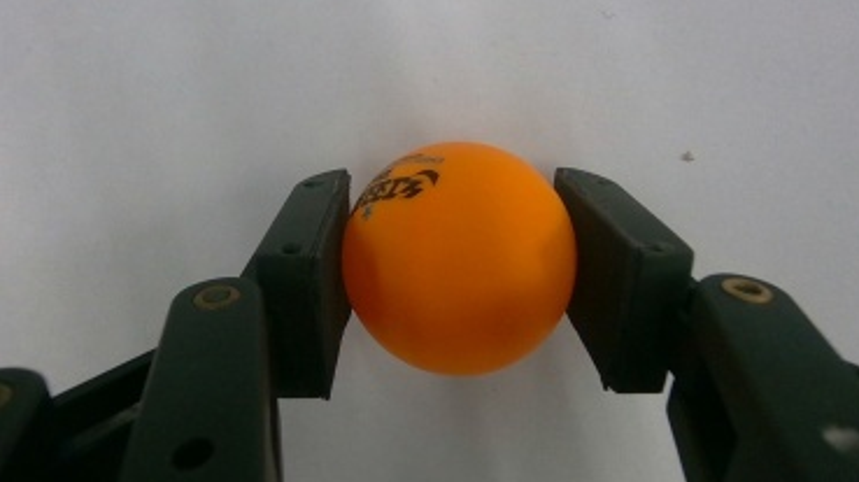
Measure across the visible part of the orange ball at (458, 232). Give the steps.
Physical span ≈ 3.7 cm
Edge pixels: (458, 143), (458, 373)
Span in the image = 373 - 143 = 230 px
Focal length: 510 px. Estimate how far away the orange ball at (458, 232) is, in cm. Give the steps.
Distance from the camera = focal length * physical span / span in the image = 510 * 3.7 / 230 = 8.2 cm
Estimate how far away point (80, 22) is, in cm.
10.6
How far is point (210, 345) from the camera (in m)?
0.06
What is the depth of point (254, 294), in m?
0.07
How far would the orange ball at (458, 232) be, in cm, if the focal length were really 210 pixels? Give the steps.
Distance from the camera = focal length * physical span / span in the image = 210 * 3.7 / 230 = 3.4 cm
